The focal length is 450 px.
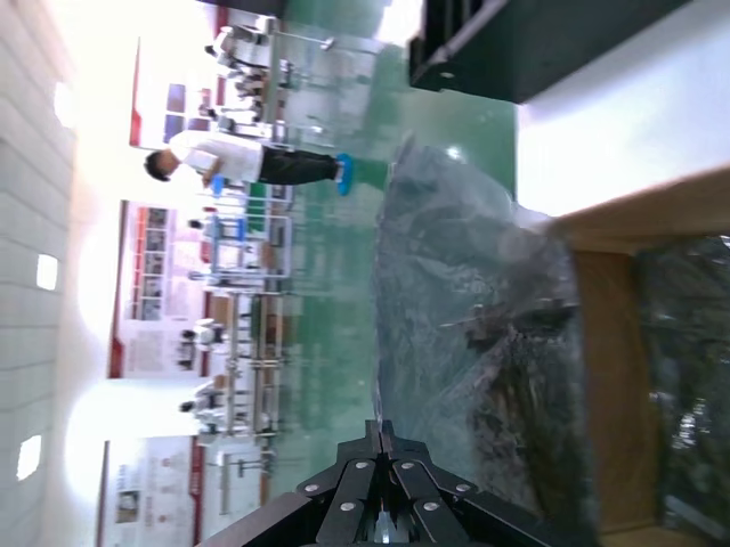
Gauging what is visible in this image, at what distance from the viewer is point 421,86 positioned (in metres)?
0.531

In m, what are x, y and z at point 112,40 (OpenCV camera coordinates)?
(-3.368, -3.122, 5.970)

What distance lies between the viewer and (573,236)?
1.086ft

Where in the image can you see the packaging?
(456, 286)

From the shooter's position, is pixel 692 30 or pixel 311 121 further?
pixel 311 121

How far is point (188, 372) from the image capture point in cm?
606.2

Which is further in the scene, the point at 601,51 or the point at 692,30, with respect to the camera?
the point at 601,51

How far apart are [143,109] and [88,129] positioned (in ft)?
2.461

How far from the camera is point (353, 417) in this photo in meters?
3.285

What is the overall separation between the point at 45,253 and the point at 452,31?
6.231m

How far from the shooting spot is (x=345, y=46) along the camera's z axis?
4.074m

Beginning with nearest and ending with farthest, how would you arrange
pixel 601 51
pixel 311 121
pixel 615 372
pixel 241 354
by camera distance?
1. pixel 615 372
2. pixel 601 51
3. pixel 311 121
4. pixel 241 354

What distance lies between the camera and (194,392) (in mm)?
5831

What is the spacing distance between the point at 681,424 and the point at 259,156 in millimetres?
3549

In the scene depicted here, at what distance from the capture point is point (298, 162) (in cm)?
370.3

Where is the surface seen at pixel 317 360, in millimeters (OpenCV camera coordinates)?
(-430, 865, 4351)

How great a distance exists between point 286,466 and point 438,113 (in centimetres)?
452.5

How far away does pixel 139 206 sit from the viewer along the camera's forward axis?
5951mm
